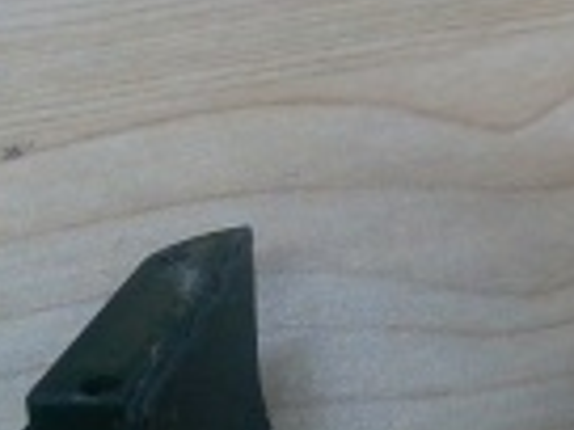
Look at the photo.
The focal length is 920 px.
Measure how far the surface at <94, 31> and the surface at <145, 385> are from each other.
3.4 in

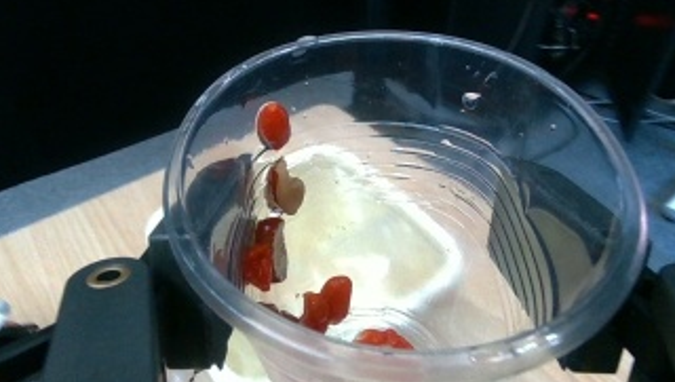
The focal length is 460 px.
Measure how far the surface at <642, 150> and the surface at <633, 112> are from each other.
9.0 in

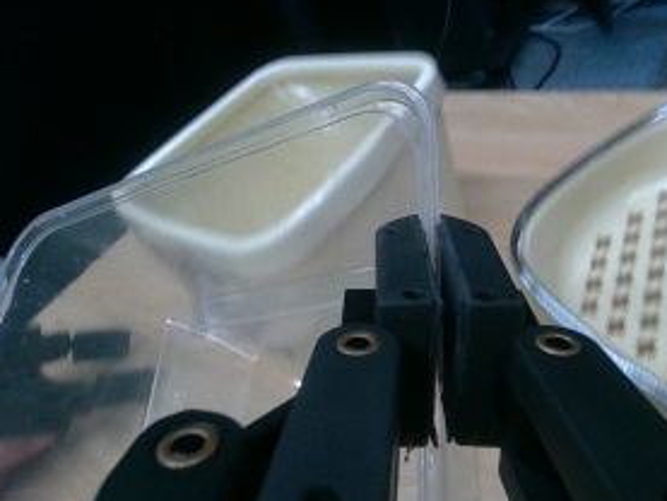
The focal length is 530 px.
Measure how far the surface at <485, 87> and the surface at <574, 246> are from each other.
64.3 in

